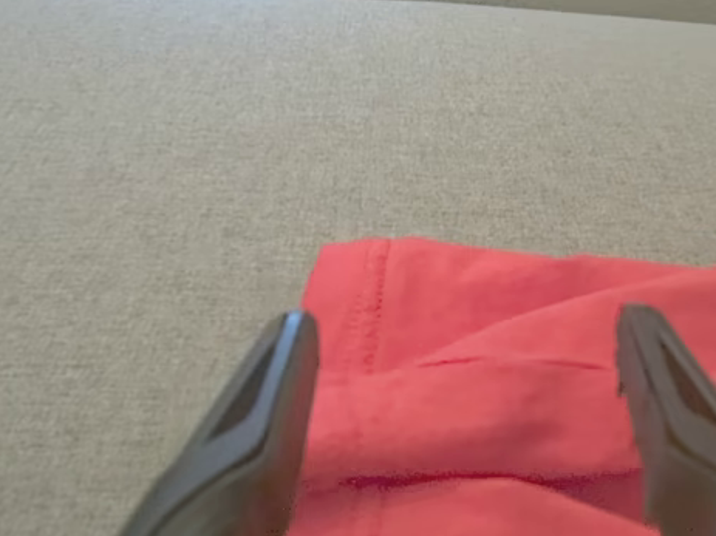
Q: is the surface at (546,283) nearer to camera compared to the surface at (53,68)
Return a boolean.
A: True
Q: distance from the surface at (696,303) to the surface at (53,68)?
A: About 259 millimeters
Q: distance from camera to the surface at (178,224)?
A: About 234 millimeters
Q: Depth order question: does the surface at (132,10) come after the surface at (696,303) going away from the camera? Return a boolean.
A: True
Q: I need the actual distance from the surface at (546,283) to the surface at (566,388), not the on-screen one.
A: About 43 millimeters
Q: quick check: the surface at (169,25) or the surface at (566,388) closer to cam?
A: The surface at (566,388)
